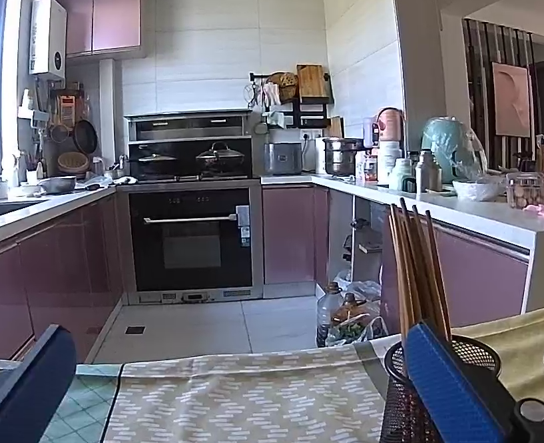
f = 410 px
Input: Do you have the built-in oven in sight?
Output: Yep.
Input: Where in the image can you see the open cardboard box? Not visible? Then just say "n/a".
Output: n/a
